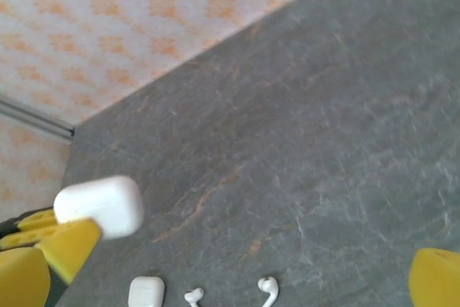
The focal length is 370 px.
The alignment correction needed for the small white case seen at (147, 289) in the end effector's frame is 4.1 in to the left and 12.7 in down.
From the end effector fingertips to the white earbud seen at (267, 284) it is 11.9 in.
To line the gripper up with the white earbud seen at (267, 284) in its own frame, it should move 1.6 in to the right and 9.1 in down.
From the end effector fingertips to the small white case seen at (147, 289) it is 16.9 in.
